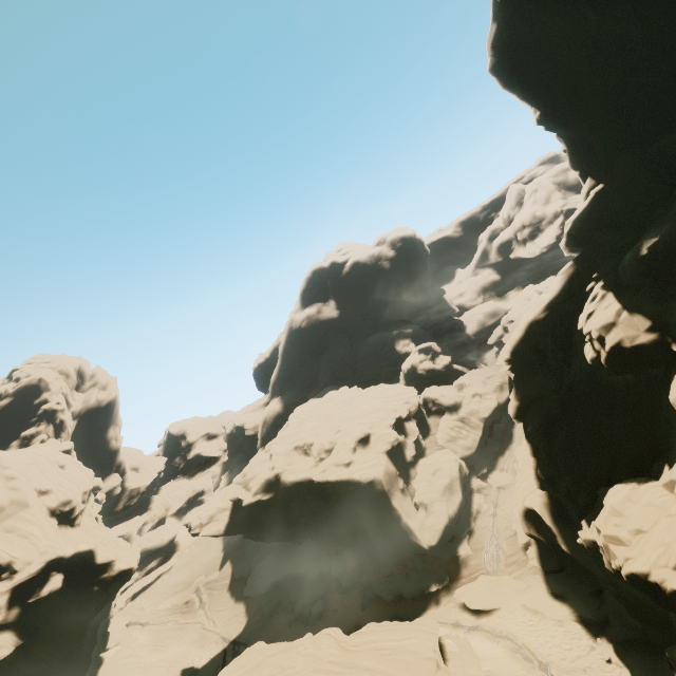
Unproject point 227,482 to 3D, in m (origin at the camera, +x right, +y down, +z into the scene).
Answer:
(-24.88, 32.50, 76.19)

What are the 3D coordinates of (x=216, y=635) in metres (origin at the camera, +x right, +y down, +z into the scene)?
(-17.65, 43.02, 48.91)

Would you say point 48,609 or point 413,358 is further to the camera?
point 413,358

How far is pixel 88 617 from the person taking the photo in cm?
3375

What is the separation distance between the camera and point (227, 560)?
61.6 meters

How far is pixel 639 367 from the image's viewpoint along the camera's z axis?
1598 cm

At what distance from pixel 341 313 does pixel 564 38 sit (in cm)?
6330

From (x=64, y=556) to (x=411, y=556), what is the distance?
35825 mm

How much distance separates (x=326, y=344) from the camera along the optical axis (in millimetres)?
77312

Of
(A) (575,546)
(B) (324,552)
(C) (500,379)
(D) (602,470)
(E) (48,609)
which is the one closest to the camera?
(D) (602,470)

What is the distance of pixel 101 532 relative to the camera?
150 feet

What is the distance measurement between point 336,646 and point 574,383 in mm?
21908

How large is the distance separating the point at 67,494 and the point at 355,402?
4087 cm

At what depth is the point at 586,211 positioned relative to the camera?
18.3m

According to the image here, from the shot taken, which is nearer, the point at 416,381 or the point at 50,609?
the point at 50,609

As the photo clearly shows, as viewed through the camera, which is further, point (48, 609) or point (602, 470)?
point (48, 609)

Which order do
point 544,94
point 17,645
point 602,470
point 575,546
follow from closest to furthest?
1. point 544,94
2. point 602,470
3. point 575,546
4. point 17,645

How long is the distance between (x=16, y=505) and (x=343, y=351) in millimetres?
53693

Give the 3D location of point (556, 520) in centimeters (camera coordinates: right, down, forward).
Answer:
(1656, 1383, 2566)

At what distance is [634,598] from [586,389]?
10.7 m

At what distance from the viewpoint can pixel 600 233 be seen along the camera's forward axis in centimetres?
1875

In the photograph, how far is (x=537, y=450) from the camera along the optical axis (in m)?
24.7

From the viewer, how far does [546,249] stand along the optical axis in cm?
6725
